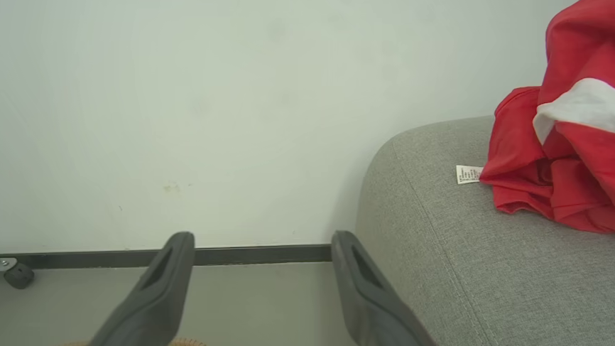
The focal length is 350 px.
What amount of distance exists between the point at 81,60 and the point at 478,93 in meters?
0.639

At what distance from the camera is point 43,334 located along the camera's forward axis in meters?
0.600

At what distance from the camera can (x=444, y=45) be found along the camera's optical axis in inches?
21.84

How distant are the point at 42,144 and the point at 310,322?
2.018ft

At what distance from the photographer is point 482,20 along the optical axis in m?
0.540

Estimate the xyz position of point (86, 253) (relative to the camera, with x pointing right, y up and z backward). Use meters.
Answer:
(-0.524, -0.186, -0.751)

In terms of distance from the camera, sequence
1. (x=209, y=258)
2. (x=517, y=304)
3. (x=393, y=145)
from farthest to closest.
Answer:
(x=209, y=258)
(x=393, y=145)
(x=517, y=304)

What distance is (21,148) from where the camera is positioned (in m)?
0.631

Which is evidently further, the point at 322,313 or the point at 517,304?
the point at 322,313

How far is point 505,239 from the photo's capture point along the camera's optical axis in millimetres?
286

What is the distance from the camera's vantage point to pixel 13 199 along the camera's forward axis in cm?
68.2

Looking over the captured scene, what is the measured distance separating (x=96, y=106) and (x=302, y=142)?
1.211 ft

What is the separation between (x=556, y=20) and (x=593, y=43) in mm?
35

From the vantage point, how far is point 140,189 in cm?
67.4

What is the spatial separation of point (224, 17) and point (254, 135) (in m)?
0.184

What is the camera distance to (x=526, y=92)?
342 millimetres

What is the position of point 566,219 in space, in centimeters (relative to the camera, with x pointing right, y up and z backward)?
(19.7, -3.6, -27.5)

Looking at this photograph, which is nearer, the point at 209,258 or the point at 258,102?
the point at 258,102

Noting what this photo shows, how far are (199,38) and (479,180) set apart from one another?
442 millimetres

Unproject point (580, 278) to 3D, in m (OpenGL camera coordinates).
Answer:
(0.184, -0.071, -0.236)

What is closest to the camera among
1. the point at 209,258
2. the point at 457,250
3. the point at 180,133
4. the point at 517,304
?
the point at 517,304

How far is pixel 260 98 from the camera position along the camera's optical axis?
59.5 cm

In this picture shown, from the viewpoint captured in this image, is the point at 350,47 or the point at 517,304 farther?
the point at 350,47
